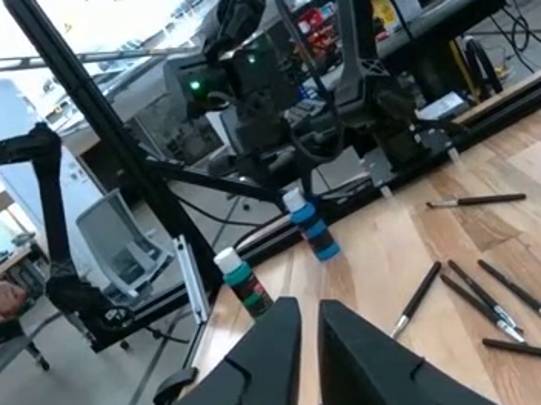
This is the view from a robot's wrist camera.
**Question:** Does the camera see the spot at pixel x=452, y=387 from a shorter distance than the spot at pixel x=134, y=115?
**Answer:** yes

**Question:** How far is the spot at pixel x=366, y=220 from where the picture was taken? Use cm. Reply in plain English.
**Answer:** It's roughly 71.4 centimeters from the lens.

**Question:** In this image, which is closer: the spot at pixel x=111, y=181 or the spot at pixel x=215, y=247? Reply in plain English.
**Answer:** That's the spot at pixel x=215, y=247.

**Question:** please estimate depth for the spot at pixel x=76, y=201
Use cm. Reply in plain English.
**Answer:** 357.8 centimeters.

**Question:** Distance of the spot at pixel x=209, y=339 from the lens? Use cm. Reply in plain English.
**Answer:** 66.0 centimeters.

**Question:** Find the distance between the spot at pixel x=134, y=115 and the spot at pixel x=111, y=181. Use cm. Reply in plain English.
**Answer:** ~111.3 centimeters

